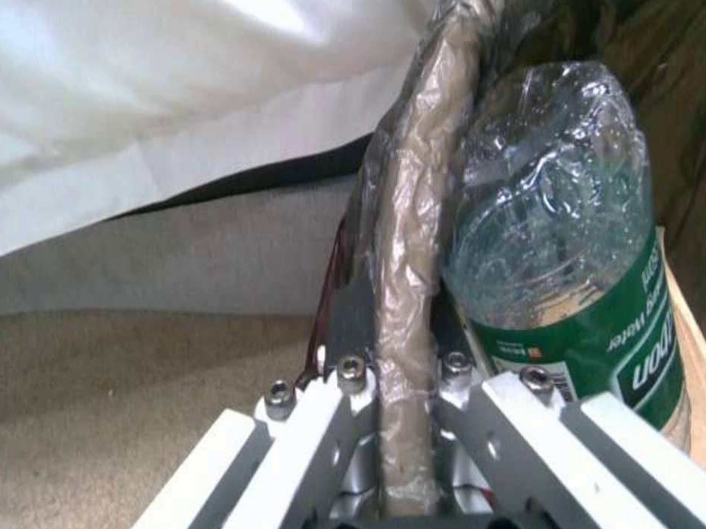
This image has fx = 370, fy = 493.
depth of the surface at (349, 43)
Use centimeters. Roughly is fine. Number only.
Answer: 19
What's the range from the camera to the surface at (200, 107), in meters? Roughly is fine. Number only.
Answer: 0.19
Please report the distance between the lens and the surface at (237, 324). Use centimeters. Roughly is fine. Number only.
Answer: 44
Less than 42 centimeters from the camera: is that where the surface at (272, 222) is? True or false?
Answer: true
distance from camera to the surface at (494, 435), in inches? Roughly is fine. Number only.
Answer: 3
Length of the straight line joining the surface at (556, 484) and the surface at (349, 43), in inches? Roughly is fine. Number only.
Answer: 7
